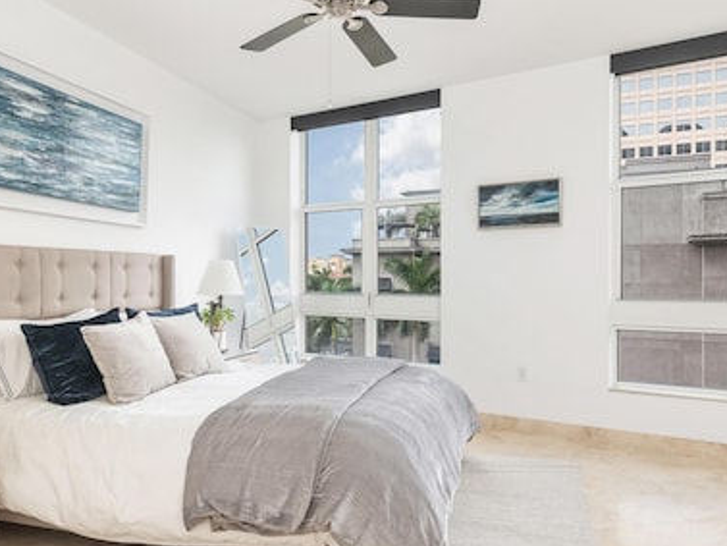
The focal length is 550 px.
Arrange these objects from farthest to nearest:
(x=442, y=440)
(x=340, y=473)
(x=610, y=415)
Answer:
(x=610, y=415), (x=442, y=440), (x=340, y=473)

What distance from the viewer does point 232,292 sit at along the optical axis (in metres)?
4.41

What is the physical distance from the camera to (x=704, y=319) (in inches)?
144

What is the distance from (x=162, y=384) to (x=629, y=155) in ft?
11.5

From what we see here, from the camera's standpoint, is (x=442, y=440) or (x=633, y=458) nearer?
(x=442, y=440)

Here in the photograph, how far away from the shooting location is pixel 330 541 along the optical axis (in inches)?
77.9

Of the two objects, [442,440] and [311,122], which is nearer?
[442,440]

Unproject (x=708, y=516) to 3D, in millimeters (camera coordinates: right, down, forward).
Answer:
(1757, 1234, 2683)

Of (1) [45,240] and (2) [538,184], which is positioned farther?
(2) [538,184]

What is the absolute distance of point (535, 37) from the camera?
3.66 m

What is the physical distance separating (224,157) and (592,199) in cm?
317

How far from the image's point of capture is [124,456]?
2.27m

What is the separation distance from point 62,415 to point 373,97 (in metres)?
3.53

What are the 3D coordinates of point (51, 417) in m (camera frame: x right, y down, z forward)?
(-1.36, 0.63, 2.48)

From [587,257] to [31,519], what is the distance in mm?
3697

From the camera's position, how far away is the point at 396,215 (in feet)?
16.5

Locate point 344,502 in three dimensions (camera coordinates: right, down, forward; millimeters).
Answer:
(-65, 821, 1962)

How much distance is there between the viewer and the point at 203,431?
2227 millimetres

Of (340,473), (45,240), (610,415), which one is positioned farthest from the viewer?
(610,415)

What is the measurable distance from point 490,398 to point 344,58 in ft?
9.34

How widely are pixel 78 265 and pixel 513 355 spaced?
3131 millimetres

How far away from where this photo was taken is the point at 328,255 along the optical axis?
539 centimetres

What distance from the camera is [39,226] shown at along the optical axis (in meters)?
3.30
